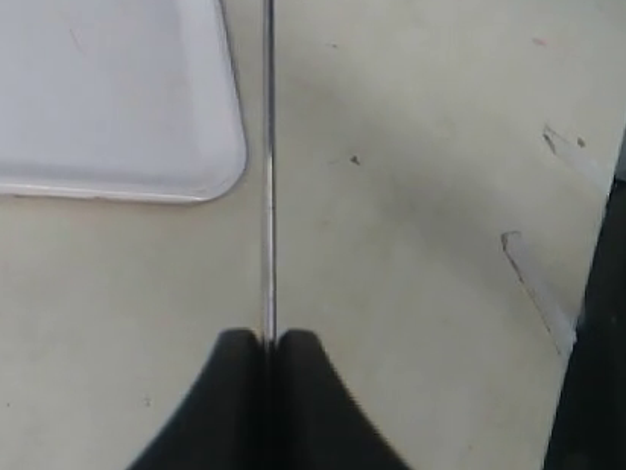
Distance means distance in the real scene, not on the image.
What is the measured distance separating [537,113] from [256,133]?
221 mm

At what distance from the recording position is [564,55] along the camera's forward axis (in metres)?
0.54

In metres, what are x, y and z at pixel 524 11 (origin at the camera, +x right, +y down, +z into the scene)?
(0.150, -0.159, 0.535)

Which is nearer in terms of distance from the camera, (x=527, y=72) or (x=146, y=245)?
(x=146, y=245)

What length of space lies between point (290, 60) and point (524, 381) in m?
0.20

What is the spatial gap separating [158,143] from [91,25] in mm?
62

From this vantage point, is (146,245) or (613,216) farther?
(613,216)

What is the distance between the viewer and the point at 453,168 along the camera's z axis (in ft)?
1.37

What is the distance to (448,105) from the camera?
1.446 feet

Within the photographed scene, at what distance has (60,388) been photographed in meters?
0.25

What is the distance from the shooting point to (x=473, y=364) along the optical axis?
1.195 ft

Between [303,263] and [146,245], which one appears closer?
[146,245]

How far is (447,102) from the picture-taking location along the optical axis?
44.1 cm

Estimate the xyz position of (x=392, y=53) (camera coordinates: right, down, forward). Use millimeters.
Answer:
(46, -105, 432)

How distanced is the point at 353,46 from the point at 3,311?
0.24m

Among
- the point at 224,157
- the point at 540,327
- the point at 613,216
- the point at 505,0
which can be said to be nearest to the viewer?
the point at 224,157

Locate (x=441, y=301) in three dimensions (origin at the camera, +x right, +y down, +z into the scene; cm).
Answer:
(6.2, 3.2, 37.0)

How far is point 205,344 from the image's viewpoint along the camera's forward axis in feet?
0.95

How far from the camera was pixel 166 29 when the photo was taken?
342 millimetres

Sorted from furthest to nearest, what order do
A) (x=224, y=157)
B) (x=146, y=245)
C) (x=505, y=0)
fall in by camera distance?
(x=505, y=0), (x=224, y=157), (x=146, y=245)

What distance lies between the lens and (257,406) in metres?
0.10

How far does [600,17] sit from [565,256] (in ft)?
0.82

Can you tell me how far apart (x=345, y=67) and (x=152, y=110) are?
0.419 feet
